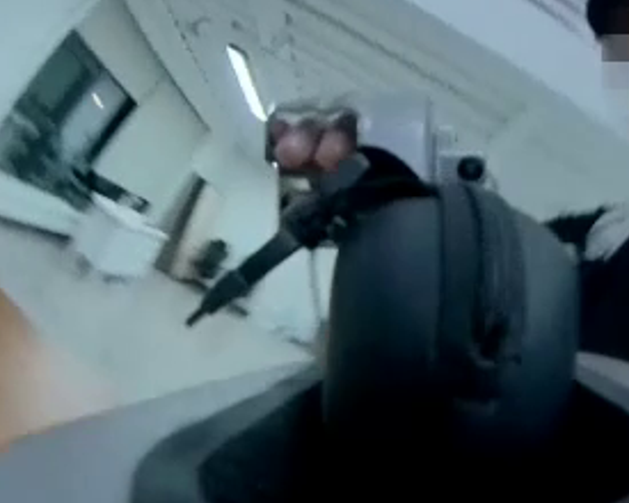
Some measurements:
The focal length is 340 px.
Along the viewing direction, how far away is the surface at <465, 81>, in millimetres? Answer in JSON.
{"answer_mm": 1629}
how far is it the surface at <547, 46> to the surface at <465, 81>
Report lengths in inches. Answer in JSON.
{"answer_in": 20.4}
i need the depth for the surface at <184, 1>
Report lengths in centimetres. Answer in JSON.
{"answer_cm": 266.3}
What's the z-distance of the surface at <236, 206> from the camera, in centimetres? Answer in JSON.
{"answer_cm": 529.9}
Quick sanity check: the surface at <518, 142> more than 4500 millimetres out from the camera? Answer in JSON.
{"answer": false}
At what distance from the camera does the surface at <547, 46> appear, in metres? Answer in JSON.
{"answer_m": 1.166}
